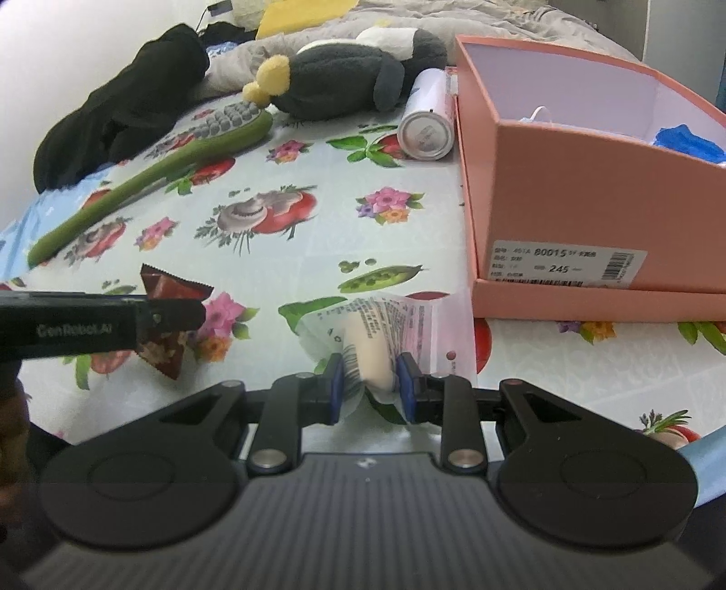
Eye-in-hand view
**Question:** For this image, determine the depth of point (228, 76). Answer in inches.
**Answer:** 24.7

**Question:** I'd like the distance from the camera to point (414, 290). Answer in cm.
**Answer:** 21.7

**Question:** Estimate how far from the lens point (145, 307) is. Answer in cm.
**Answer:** 13.3

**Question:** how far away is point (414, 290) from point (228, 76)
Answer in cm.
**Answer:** 72.6

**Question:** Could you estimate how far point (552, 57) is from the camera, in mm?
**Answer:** 314

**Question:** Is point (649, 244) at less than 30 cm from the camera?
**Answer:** yes

